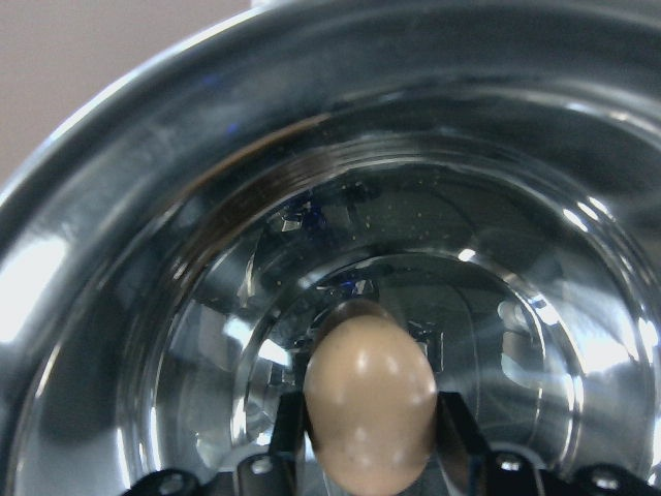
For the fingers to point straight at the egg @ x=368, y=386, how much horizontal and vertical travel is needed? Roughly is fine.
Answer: 0.00 m to the left and 0.02 m up
